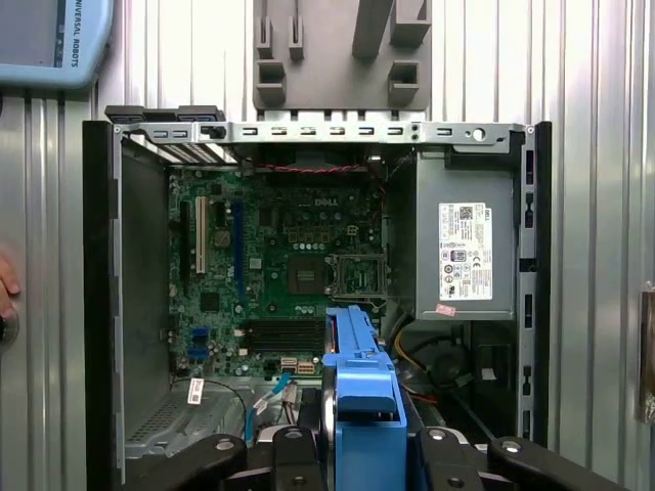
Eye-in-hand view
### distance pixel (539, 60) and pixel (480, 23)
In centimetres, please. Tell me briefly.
About 8.3 centimeters, straight-line.

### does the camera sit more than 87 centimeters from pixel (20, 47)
No

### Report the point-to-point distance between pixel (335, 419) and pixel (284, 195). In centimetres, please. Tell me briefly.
Just about 36.3 centimeters.

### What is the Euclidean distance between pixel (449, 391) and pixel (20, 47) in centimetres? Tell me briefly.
Roughly 61.3 centimeters in a straight line.

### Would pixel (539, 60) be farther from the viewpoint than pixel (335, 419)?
Yes

